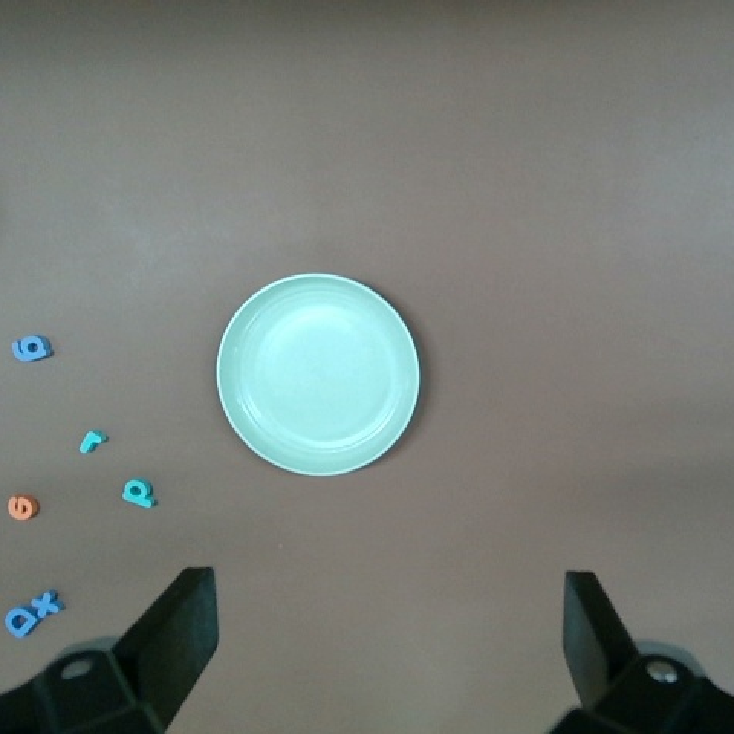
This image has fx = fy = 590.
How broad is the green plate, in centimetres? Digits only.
20.1
